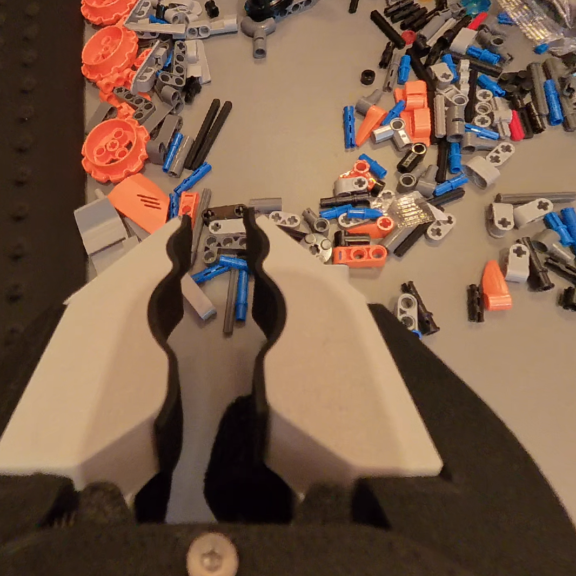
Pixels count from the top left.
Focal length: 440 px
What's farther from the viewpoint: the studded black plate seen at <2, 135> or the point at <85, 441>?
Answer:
The more distant is the studded black plate seen at <2, 135>.
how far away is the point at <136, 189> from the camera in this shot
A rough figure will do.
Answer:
Somewhere near 210 mm.
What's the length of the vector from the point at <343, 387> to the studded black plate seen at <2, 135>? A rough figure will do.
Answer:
About 241 mm, straight-line.
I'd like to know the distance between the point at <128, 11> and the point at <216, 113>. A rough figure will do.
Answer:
roughly 106 mm
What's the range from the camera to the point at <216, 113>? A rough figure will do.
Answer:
Depth: 240 mm.
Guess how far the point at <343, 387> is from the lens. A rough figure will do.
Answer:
The point at <343, 387> sits about 79 mm away.
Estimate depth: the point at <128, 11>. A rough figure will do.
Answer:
Approximately 261 mm.
